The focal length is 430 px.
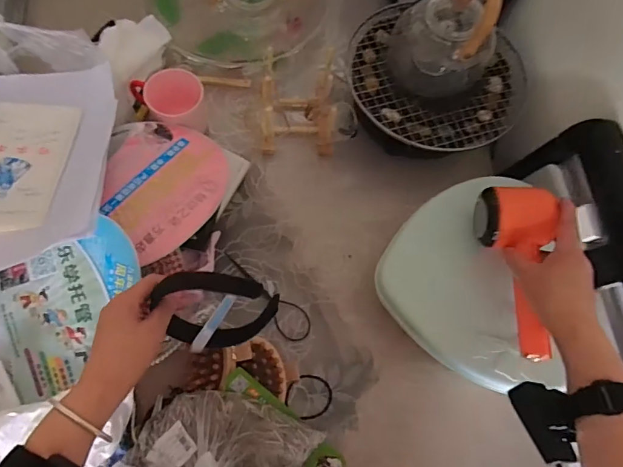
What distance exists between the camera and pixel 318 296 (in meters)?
0.615

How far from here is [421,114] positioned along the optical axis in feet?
2.100

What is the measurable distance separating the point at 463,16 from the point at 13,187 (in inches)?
24.38

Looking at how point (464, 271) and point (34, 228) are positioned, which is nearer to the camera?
point (34, 228)

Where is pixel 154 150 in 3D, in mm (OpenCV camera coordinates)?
(-217, -114, 573)

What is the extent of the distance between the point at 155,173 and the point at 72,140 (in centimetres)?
11.9

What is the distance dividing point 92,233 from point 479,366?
1.572ft

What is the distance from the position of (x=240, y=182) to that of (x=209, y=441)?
0.364 metres

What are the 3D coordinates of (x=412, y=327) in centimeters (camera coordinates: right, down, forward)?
(12.7, 11.9, 55.3)

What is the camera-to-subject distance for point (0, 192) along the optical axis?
1.696 ft

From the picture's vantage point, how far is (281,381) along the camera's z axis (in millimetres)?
542

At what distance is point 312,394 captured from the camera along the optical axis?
566mm

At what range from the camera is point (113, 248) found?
0.472m

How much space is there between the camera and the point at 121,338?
363mm

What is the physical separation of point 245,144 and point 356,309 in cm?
31.8

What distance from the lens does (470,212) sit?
56.9 cm

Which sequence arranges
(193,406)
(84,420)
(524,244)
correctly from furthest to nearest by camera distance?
(524,244) > (193,406) > (84,420)

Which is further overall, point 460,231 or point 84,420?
point 460,231

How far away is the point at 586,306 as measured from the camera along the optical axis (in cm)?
41.9

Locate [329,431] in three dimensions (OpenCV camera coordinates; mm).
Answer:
(22, 259, 560)

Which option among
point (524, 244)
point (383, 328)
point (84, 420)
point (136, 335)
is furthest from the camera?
point (383, 328)

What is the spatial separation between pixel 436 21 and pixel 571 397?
1.548ft

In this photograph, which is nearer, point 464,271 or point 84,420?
point 84,420
